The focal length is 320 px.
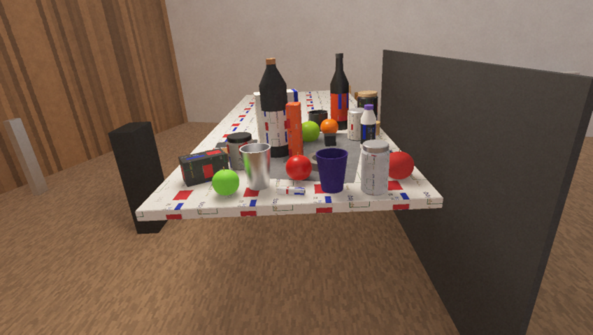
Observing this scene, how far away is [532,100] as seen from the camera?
79.1cm

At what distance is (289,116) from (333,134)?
0.245 meters

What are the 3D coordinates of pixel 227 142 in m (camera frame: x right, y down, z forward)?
(-0.207, -0.075, 0.951)

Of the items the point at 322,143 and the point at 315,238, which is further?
the point at 315,238

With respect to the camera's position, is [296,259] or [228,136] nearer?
[228,136]

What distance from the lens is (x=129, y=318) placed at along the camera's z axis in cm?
142.0

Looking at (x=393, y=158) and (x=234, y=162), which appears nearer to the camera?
(x=393, y=158)

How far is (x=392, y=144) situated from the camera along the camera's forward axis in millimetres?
1114

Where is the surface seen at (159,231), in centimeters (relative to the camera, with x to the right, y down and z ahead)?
(-89.5, 41.7, 205.7)

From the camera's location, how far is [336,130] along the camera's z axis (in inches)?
48.28

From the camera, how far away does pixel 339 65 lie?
123.6cm

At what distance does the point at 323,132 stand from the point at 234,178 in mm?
543

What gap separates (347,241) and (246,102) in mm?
1071

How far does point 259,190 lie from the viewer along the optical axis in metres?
0.830

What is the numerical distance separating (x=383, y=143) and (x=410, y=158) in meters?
0.120

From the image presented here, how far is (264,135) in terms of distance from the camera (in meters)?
1.044

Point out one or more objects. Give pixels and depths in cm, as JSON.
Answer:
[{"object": "box", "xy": [202, 166], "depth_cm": 87.7}, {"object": "cup", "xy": [256, 165], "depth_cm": 79.5}, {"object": "bottle", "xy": [339, 94], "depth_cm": 125.7}]

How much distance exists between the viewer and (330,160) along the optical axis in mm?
744
